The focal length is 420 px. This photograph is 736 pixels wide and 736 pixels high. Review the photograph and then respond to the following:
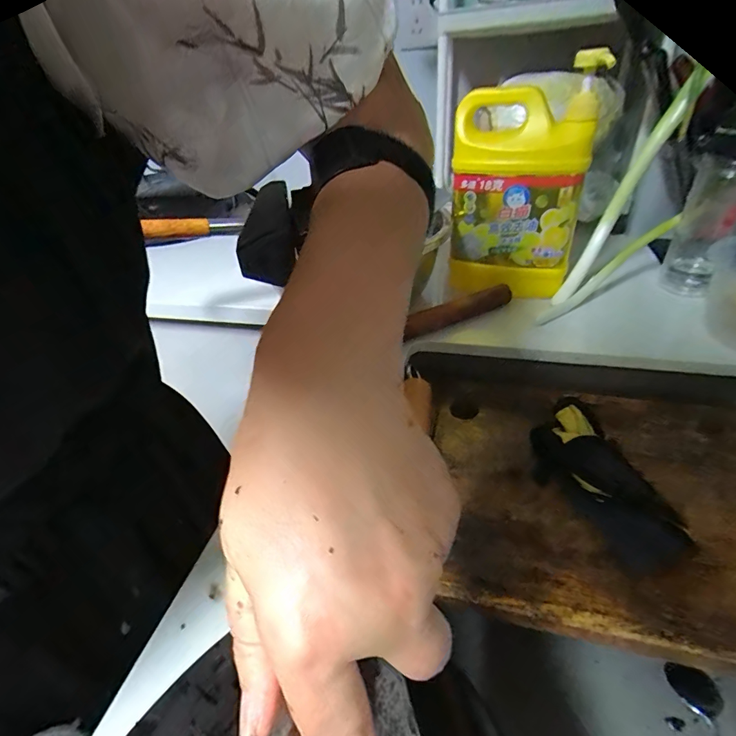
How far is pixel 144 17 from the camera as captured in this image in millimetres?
157

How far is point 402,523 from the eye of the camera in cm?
12.4

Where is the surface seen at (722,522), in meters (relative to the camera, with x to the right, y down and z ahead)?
(0.278, 0.121, 0.327)

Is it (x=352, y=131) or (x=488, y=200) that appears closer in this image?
(x=352, y=131)

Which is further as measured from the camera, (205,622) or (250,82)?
(205,622)

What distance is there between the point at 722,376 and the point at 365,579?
46.5 cm

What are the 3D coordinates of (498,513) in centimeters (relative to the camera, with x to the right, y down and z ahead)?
(11.0, 12.2, 35.1)

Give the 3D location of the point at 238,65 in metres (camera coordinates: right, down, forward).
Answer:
(-0.053, -0.123, 0.170)

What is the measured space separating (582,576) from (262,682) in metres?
0.263

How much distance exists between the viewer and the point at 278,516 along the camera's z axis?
122mm

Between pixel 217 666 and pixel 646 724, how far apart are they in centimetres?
40.4

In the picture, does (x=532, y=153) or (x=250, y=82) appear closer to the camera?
(x=250, y=82)

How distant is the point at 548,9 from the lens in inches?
23.63

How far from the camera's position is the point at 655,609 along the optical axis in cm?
28.3

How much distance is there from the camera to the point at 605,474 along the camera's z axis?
1.081ft

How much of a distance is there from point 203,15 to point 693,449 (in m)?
0.477

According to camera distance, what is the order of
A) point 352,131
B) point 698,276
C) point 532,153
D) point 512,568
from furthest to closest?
point 698,276
point 532,153
point 512,568
point 352,131

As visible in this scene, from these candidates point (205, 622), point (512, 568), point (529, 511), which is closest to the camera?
point (205, 622)

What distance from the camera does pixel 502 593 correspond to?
296mm

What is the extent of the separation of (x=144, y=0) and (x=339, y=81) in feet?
0.251

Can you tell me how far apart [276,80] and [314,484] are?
0.554 feet

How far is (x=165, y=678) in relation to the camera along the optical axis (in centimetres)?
23.6

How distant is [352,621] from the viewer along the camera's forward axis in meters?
0.112
